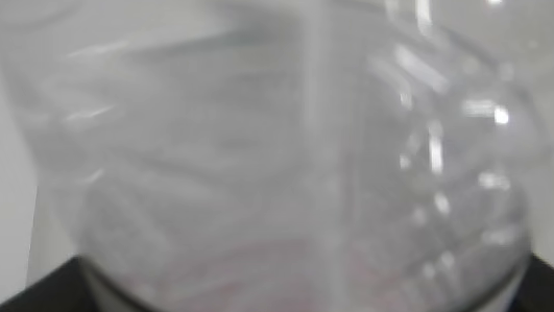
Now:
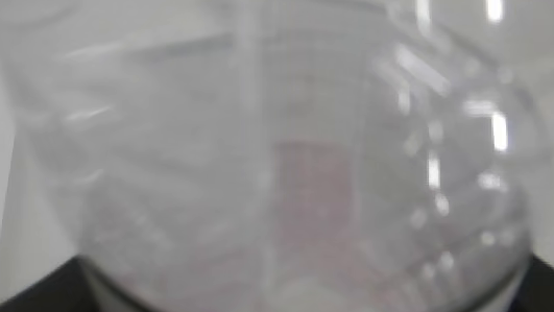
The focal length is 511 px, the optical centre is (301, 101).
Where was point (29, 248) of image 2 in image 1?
[46, 256]
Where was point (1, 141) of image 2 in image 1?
[14, 151]
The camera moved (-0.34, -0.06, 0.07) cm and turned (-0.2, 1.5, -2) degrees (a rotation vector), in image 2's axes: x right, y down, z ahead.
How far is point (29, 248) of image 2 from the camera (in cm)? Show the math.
Same point in image 1: (46, 256)
Lens distortion: small
With the camera's turn undone = (46, 256) rotated by (0.2, -1.5, 2) degrees = (24, 247)
Shift in x = 24 - 29 = -5 px, too small to triangulate
Estimated depth ≈ 24.9 cm
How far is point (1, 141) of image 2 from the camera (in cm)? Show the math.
Same point in image 1: (14, 151)
Lens distortion: small
With the camera's turn undone = (14, 151) rotated by (0.2, -1.5, 2) degrees = (-5, 140)
Shift in x = -5 - 1 = -6 px, too small to triangulate
Estimated depth ≈ 23.1 cm
